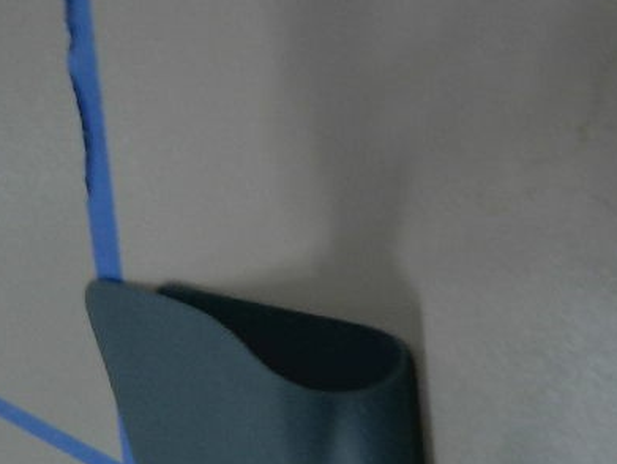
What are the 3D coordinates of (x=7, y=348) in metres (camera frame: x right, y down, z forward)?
(-0.104, 0.040, 0.264)

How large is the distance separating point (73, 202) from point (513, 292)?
12.6cm

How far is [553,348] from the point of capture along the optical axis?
0.14 m

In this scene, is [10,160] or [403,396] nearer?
[403,396]

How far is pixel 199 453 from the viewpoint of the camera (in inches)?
8.29

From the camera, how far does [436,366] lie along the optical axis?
6.34 inches

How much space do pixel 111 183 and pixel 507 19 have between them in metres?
0.12

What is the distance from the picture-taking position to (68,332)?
0.780 feet

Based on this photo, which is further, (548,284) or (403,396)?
(403,396)

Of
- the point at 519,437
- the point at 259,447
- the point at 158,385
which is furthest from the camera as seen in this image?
the point at 158,385

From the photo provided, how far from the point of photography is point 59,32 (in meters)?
0.18

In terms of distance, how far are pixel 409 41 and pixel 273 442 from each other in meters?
0.10

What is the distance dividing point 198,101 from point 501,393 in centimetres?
9.4

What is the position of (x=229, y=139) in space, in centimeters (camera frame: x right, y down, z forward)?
(-1.8, -2.1, 16.9)

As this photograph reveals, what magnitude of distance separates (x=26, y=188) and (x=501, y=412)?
147mm

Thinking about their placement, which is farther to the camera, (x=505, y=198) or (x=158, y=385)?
(x=158, y=385)

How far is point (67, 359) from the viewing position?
0.804ft

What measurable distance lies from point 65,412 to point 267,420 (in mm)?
109

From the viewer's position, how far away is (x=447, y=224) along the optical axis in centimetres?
14.5

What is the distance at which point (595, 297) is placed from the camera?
13.3cm

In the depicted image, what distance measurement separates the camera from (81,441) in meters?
0.26

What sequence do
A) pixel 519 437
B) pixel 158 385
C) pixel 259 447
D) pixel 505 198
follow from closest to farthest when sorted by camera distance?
pixel 505 198 → pixel 519 437 → pixel 259 447 → pixel 158 385

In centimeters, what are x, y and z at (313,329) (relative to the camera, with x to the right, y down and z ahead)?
(0.1, 2.3, 17.4)
